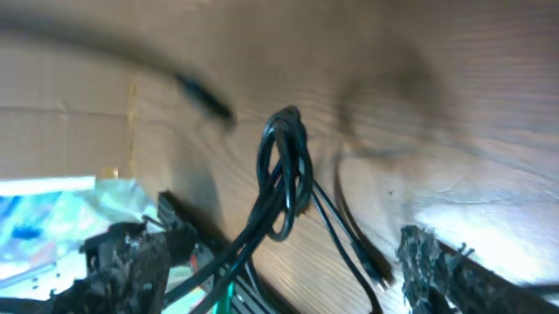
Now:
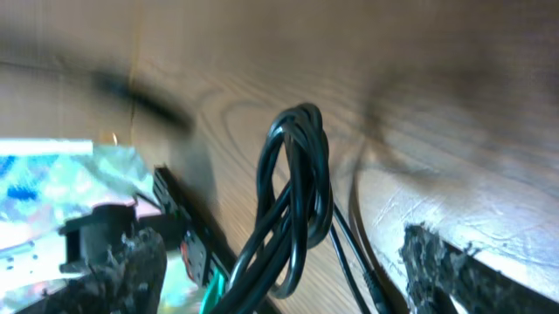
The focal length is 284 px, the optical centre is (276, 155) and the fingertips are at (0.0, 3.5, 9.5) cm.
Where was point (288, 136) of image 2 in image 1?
[277, 129]
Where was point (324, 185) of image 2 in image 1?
[305, 155]
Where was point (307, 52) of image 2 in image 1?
[288, 73]
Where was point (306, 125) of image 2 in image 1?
[289, 118]
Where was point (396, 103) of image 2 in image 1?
[360, 103]
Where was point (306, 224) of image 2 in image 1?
[294, 182]
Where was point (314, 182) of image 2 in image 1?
[298, 153]
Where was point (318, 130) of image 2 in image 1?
[297, 119]
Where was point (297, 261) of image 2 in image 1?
[292, 211]
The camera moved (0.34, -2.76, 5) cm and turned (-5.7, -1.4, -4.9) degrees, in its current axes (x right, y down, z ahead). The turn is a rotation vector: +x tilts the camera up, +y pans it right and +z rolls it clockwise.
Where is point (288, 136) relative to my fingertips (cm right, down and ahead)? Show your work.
Same point in image 1: (277, 129)
Lens distortion: small
Without the rotation = (277, 129) rotated by (5.7, 1.4, 4.9) degrees = (287, 101)
Parallax in y = 101 - 136 = -35 px
Pixels from centre = 101 - 155 = -54 px
Depth = (focal length * move down - pixels from centre * move ahead) / parallax = (284 * (-2.76) - (-54) * 5) / (-35) = (-783.84 - (-270)) / (-35) = -513.84 / (-35) = 14.7 cm
Right of the camera = (x - centre x) * depth / focal length = (288 - 276) * 14.7 / 284 = 0.6 cm
Down from the camera = (y - centre y) * depth / focal length = (136 - 155) * 14.7 / 284 = -1.0 cm
From the fingertips = (right, down, depth) - fingertips = (0.6, -1.0, 14.7) - (0.0, 3.5, 9.5) = (0.6, -4.5, 5.2) cm
Would the fingertips close on that exact spot? no
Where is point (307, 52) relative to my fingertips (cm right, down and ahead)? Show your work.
Same point in image 1: (288, 73)
Lens distortion: small
Without the rotation = (288, 73) rotated by (5.7, 1.4, 4.9) degrees = (304, 43)
Parallax in y = 43 - 52 = -9 px, too small to triangulate
Depth by eye ~ 25.9 cm
Right of the camera = (x - centre x) * depth / focal length = (307 - 276) * 25.9 / 284 = 2.8 cm
Down from the camera = (y - centre y) * depth / focal length = (52 - 155) * 25.9 / 284 = -9.4 cm
From the fingertips = (right, down, depth) - fingertips = (2.8, -9.4, 25.9) - (0.0, 3.5, 9.5) = (2.8, -12.9, 16.4) cm
Would the fingertips close on that exact spot? no
